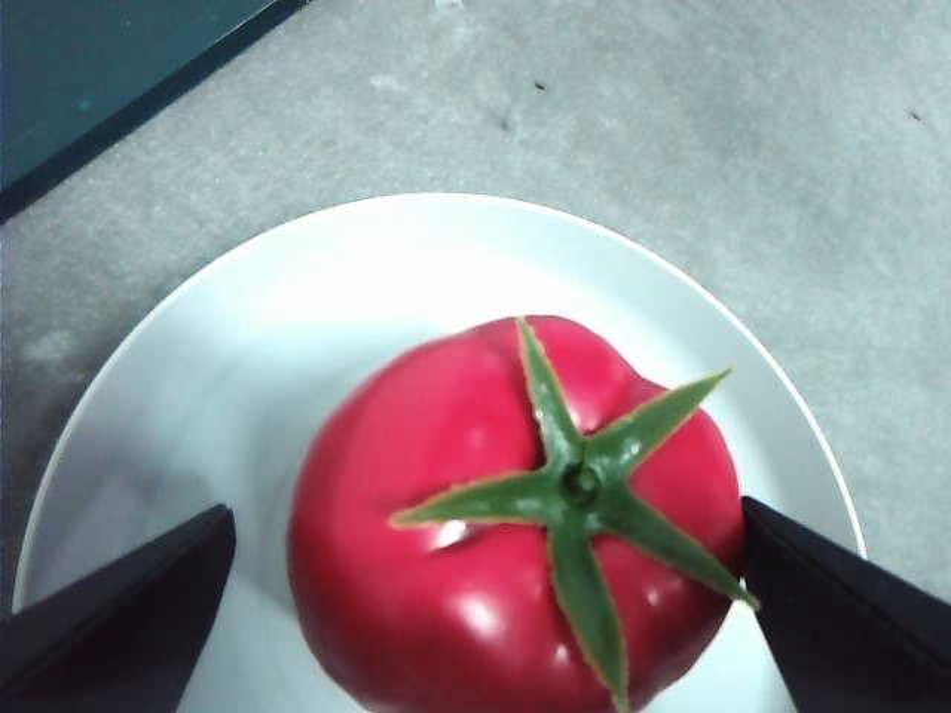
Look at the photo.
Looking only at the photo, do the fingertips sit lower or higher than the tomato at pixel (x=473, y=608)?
higher
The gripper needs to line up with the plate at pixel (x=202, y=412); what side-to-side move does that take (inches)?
left: 2.7in
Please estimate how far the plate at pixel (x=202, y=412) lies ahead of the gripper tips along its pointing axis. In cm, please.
3.9cm
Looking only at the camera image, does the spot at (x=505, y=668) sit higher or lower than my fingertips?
lower
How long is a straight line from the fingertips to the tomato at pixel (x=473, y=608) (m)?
0.038m
